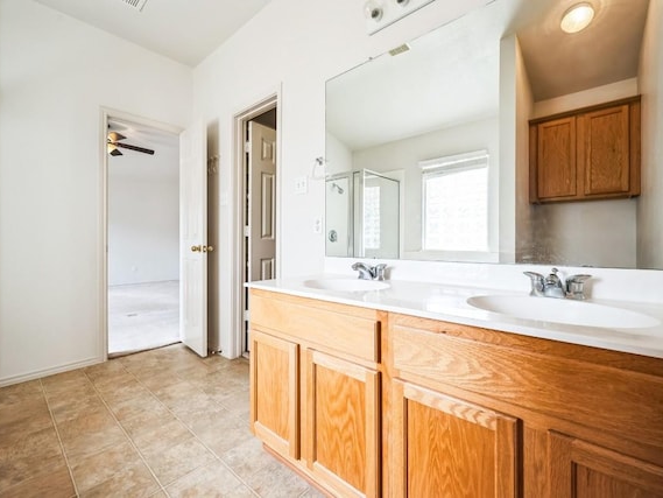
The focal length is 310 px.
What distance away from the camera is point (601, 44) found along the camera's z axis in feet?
3.33

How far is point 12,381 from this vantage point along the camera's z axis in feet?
7.55

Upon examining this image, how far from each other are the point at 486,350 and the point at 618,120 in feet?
3.02

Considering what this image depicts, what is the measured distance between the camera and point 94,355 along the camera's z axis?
8.68 feet

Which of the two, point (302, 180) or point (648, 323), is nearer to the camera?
point (648, 323)

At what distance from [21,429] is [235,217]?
1.75m

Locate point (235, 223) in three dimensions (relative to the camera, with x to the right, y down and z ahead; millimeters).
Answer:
(-797, -218, 2662)

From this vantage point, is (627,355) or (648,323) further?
(648,323)

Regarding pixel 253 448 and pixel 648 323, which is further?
pixel 253 448

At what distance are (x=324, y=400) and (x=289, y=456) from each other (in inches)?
14.0

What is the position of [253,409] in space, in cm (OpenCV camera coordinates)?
(-36, 75, 146)

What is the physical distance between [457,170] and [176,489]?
1.76 m

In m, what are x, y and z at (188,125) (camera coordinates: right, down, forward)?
(-1.43, -1.24, 3.19)

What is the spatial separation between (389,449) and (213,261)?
2.43 meters

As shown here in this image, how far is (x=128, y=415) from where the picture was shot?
183 cm

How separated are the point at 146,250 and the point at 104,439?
6812 millimetres

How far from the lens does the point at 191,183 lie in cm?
292

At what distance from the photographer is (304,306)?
3.94 ft

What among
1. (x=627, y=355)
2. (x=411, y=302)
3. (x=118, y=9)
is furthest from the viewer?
(x=118, y=9)

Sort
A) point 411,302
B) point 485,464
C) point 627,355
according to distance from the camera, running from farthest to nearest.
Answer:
point 411,302
point 485,464
point 627,355

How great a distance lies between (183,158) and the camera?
3.08 metres

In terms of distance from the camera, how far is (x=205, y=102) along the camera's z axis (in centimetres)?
305

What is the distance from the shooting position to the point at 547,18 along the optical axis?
3.67 feet
